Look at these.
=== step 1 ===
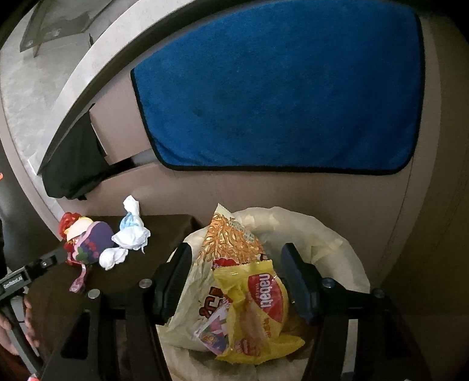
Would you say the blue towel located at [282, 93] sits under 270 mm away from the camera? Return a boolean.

true

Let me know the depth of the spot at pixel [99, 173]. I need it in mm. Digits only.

345

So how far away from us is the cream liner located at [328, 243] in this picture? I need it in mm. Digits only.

175

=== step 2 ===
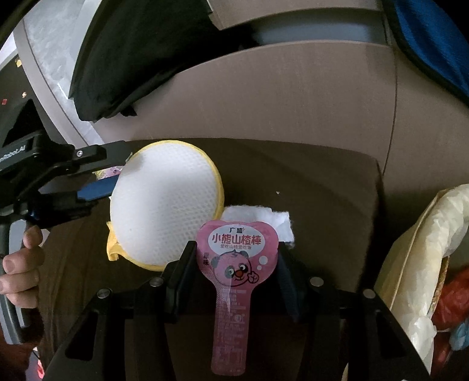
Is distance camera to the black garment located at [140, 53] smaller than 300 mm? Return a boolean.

true

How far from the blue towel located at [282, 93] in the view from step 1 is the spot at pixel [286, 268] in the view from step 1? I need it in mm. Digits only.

164

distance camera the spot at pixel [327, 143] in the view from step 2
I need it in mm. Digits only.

177

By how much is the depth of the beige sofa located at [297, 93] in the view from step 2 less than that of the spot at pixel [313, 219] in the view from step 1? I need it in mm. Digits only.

52

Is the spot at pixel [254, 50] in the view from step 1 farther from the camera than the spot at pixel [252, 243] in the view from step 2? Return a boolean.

true

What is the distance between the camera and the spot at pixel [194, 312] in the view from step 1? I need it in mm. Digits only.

157

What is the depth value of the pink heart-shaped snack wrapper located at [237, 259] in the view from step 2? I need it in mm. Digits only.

104

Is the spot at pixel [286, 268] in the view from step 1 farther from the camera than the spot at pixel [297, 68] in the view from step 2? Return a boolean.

false

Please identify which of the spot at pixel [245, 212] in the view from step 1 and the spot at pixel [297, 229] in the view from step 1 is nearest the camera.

spot at pixel [297, 229] in the view from step 1

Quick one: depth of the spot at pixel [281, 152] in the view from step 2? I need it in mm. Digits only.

195

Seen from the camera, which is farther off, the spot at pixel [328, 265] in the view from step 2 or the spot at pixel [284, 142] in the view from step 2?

spot at pixel [284, 142] in the view from step 2

